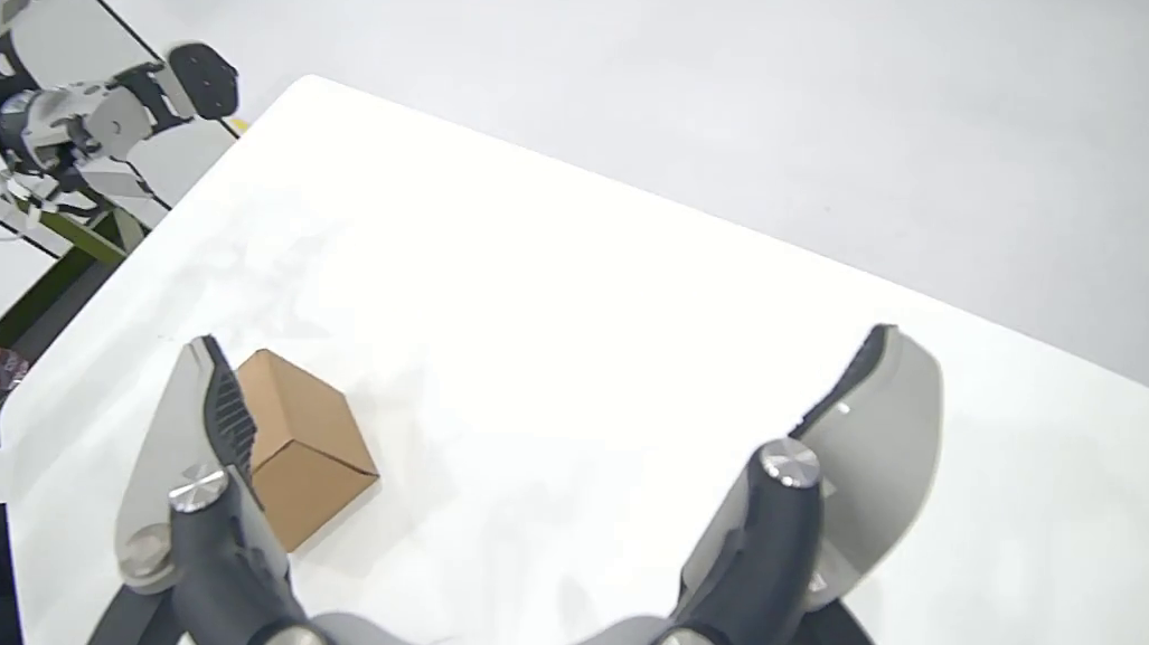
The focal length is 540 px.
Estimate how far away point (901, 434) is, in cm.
8.0
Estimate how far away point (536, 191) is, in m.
0.42
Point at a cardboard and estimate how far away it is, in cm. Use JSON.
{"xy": [312, 462], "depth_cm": 30.9}
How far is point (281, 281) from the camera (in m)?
0.50
